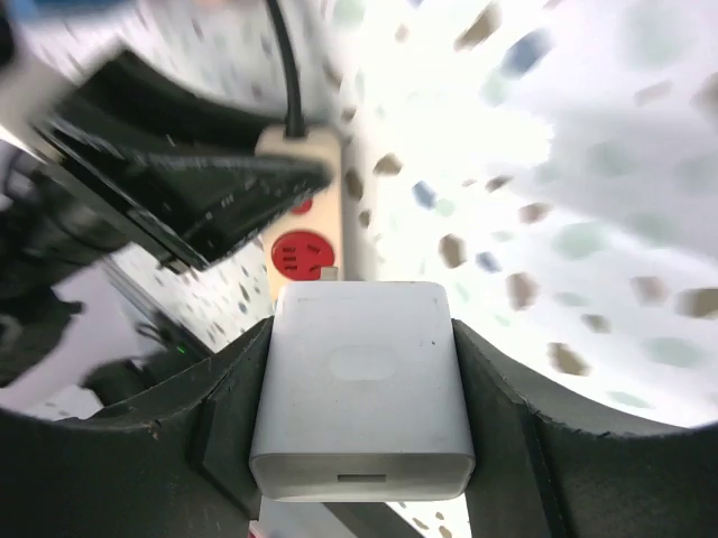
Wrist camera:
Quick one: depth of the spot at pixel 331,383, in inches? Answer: 4.5 in
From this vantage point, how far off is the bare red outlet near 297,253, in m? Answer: 0.259 m
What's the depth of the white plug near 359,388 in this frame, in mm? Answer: 113 mm
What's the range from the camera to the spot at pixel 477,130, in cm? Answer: 19.1 cm
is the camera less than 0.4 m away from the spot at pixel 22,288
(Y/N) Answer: Y
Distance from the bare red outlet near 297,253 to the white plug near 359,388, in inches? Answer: 6.2 in
